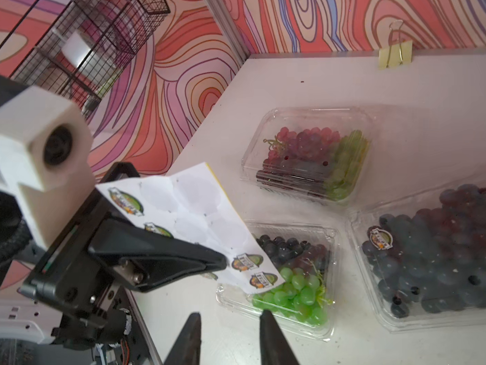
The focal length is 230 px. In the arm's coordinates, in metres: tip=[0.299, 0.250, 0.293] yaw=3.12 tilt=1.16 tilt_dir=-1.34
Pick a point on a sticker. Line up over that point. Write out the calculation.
Sticker: at (246, 262)
Spot straight below the gripper: (343, 359)
Gap right in the image ≈ -0.011 m
Gap up in the image ≈ 0.038 m
Image right, in the arm's axes = (cos(yaw), sin(yaw)) = (cos(3.12), sin(3.12)) = (-1.000, 0.022)
Image up, in the arm's axes = (-sin(yaw), cos(yaw)) = (-0.022, -1.000)
Move = gap right · image right + gap up · image up = -0.011 · (-1.000, 0.022) + 0.038 · (-0.022, -1.000) = (0.010, -0.038) m
Goal = tip + move = (0.299, 0.250) + (0.010, -0.038) = (0.309, 0.212) m
Length of the move = √(0.010² + (-0.038)²) = 0.039 m
Lined up before moving (within 0.02 m)? 0.039 ≥ 0.02, so no
